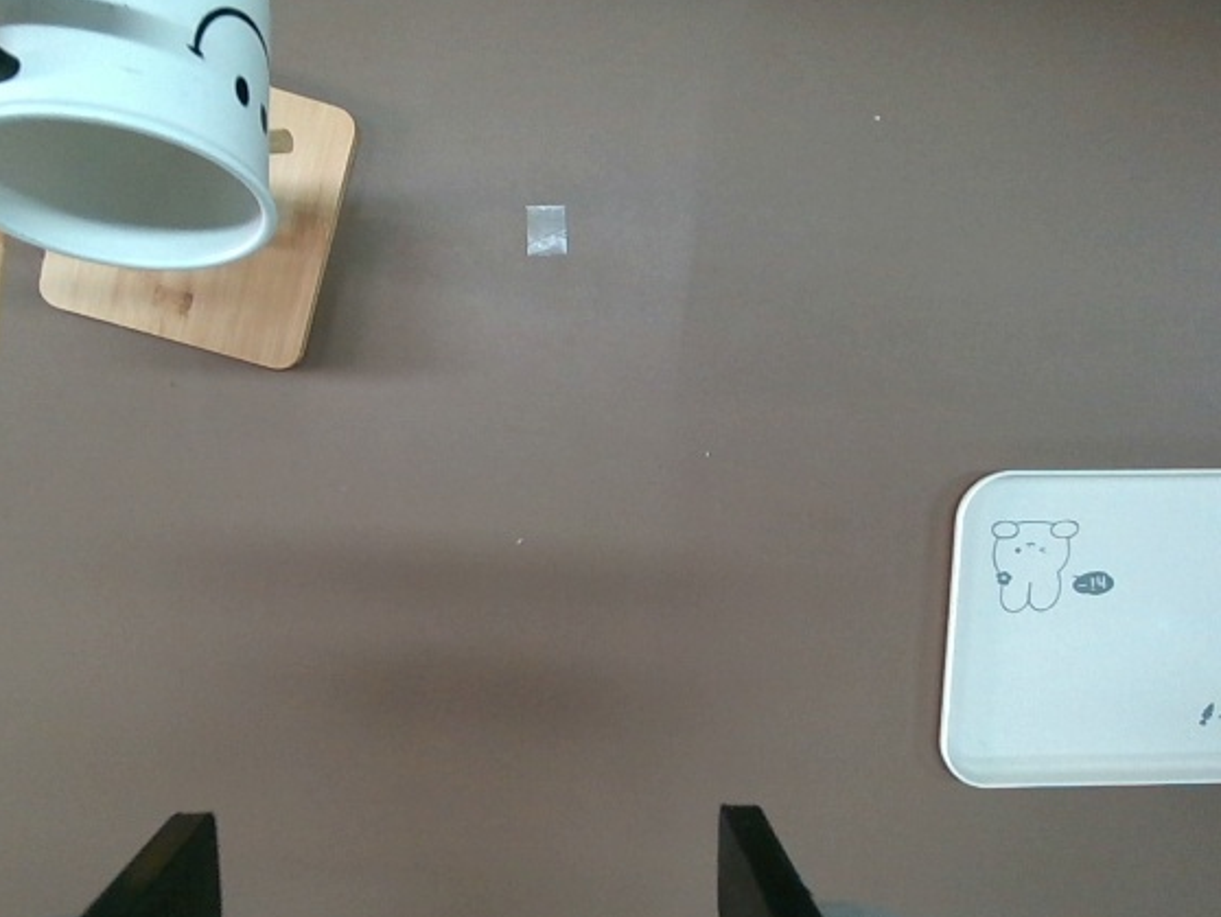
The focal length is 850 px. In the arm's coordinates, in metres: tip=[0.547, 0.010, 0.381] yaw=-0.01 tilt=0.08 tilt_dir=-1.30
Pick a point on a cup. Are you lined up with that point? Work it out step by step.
Cup: at (79, 112)
Where the gripper would land: (498, 504)
Error right in the picture ≈ -0.104 m
Error up in the picture ≈ 0.156 m
Picture right, in the arm's axes = (cos(yaw), sin(yaw)) = (cos(-0.01), sin(-0.01)) = (1.000, -0.010)
Picture up, in the arm's axes = (-sin(yaw), cos(yaw)) = (0.010, 1.000)
Move = error right · picture right + error up · picture up = -0.104 · (1.000, -0.010) + 0.156 · (0.010, 1.000) = (-0.102, 0.157) m
Target = tip + move = (0.547, 0.010) + (-0.102, 0.157) = (0.445, 0.167) m
Length of the move = √((-0.102)² + 0.157²) = 0.187 m
Lined up (within 0.02 m)? 0.187 ≥ 0.02, so no
